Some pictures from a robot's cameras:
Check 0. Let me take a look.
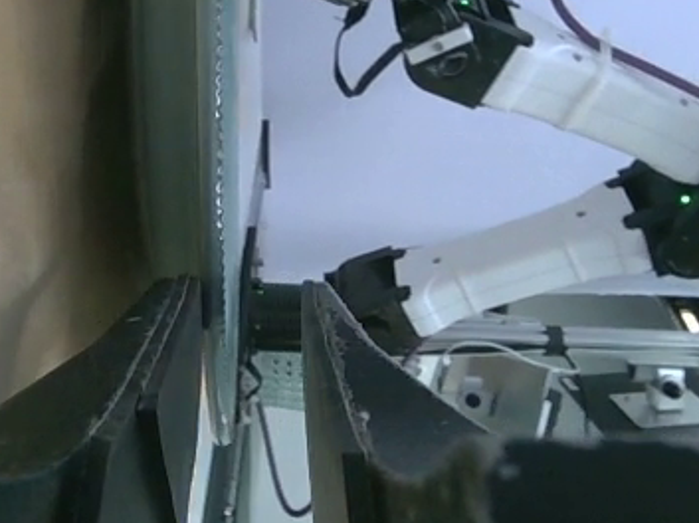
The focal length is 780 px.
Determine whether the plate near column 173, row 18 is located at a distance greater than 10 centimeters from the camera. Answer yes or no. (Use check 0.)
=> Yes.
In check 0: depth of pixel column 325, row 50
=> Roughly 87 centimeters.
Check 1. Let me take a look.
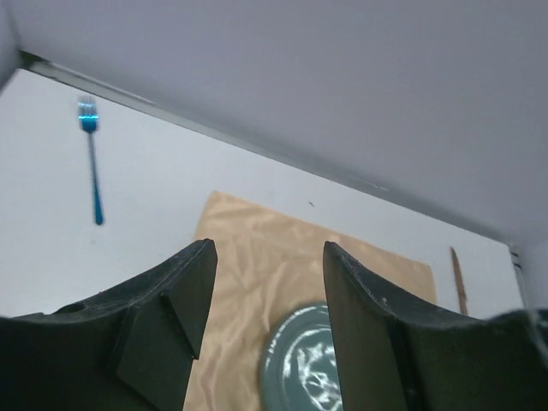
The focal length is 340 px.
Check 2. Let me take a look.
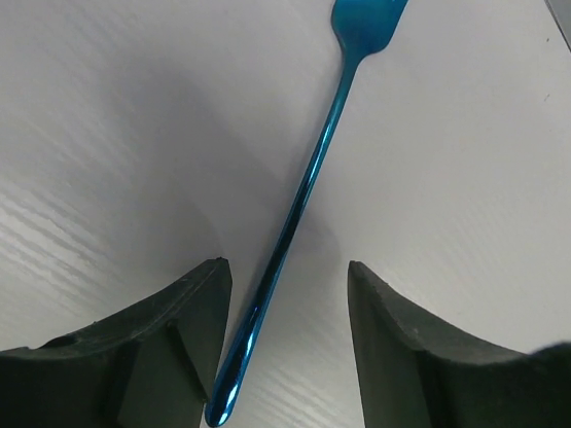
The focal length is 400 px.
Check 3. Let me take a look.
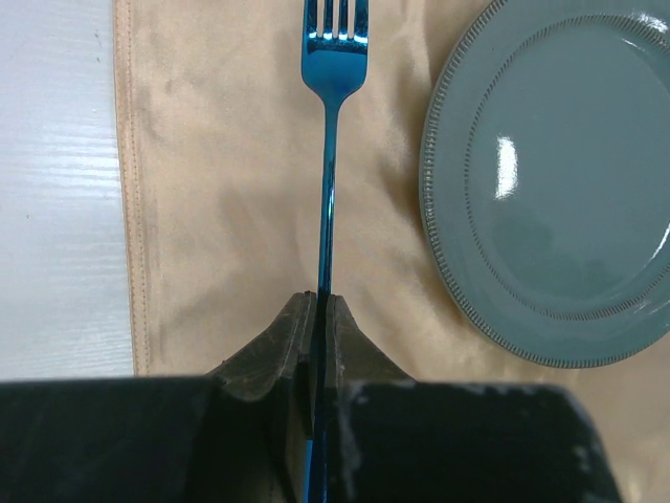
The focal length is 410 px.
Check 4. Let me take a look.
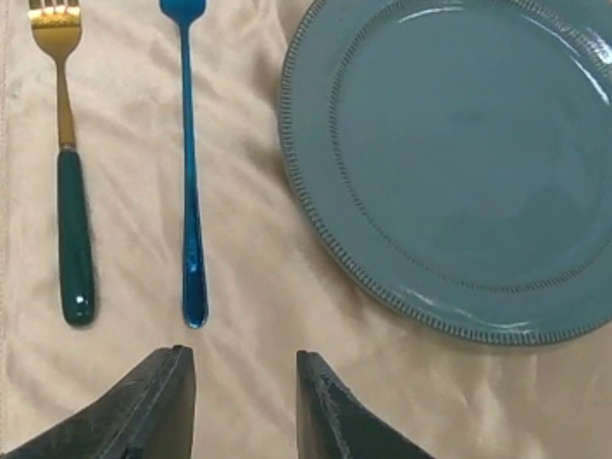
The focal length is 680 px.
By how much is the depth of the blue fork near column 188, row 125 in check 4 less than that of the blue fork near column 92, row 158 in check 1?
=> 18 centimeters.
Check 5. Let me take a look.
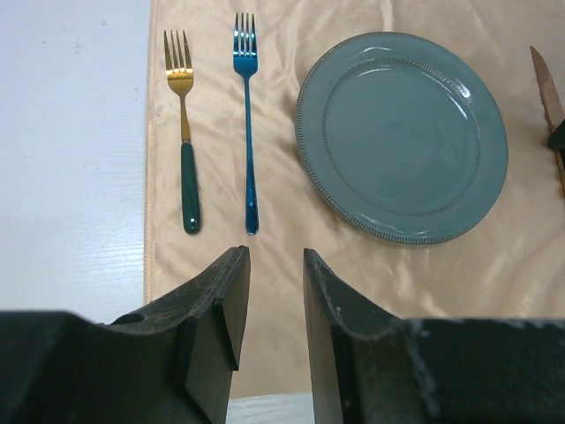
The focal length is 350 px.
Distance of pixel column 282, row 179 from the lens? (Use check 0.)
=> Roughly 97 centimeters.
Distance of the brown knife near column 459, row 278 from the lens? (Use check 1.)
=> Roughly 73 centimeters.
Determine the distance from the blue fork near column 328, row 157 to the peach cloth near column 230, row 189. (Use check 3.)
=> Roughly 7 centimeters.
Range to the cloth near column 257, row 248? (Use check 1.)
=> Roughly 56 centimeters.
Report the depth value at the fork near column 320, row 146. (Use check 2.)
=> Roughly 15 centimeters.
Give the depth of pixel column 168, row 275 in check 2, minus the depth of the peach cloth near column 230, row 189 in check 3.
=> -4 centimeters.
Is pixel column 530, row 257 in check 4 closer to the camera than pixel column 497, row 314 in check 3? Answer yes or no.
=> No.
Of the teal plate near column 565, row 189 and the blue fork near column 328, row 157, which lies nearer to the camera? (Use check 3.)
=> The blue fork.
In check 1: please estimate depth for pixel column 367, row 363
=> Roughly 7 centimeters.
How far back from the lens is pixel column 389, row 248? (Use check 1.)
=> Roughly 68 centimeters.
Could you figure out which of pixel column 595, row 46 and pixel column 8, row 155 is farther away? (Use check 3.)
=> Pixel column 595, row 46.
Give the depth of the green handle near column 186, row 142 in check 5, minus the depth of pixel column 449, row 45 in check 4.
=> -6 centimeters.
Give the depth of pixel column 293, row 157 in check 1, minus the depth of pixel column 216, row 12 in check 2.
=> 55 centimeters.
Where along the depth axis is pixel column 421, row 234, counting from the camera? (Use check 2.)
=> Roughly 17 centimeters.
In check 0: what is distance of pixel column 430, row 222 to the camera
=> Roughly 103 centimeters.
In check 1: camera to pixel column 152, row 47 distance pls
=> Roughly 50 centimeters.
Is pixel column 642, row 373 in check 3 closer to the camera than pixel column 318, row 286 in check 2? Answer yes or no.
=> No.
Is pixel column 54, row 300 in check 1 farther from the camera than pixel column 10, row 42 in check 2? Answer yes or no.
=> Yes.
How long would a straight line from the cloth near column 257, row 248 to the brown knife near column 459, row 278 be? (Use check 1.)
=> Roughly 47 centimeters.
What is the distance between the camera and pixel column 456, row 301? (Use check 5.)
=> Roughly 32 centimeters.
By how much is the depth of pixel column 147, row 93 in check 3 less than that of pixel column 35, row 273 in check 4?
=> 12 centimeters.
